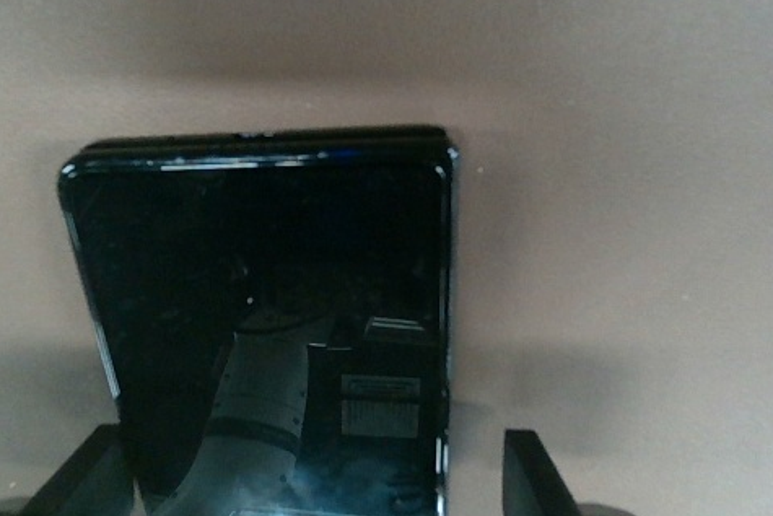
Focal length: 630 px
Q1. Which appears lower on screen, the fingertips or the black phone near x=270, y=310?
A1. the fingertips

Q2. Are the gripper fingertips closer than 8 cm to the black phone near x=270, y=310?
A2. yes

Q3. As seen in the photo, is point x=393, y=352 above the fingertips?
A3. yes

